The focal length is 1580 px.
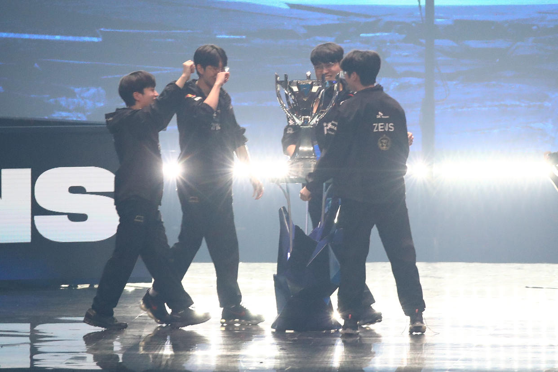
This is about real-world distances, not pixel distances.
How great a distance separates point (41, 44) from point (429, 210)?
1416 centimetres

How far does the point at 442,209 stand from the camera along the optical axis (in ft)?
89.0

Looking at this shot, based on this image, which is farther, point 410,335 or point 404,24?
point 404,24

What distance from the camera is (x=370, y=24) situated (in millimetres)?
39719

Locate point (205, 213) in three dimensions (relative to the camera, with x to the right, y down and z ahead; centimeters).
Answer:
(-44, 16, 956)

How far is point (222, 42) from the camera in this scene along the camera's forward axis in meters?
38.8

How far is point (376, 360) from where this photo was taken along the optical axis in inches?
298

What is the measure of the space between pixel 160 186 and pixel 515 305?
282 cm

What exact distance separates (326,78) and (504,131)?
104 feet

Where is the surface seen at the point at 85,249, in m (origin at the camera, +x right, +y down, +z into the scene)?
(-1.57, 0.51, 12.85)

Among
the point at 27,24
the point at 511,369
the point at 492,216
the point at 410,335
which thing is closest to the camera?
the point at 511,369

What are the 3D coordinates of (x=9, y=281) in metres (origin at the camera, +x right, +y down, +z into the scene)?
(-2.18, 0.77, 12.78)

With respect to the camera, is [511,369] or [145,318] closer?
[511,369]

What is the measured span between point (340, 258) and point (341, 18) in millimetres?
29803

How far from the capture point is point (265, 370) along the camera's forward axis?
23.4 feet

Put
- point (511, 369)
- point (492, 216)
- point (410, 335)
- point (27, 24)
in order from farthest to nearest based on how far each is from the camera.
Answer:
point (27, 24)
point (492, 216)
point (410, 335)
point (511, 369)

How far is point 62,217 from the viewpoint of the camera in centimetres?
1276

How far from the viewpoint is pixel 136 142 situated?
367 inches

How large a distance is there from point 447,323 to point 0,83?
1219 inches

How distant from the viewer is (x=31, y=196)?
1275 centimetres

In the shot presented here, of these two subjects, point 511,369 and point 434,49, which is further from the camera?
point 434,49

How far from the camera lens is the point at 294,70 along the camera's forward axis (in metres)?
39.4

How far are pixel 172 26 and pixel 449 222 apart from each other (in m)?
16.3
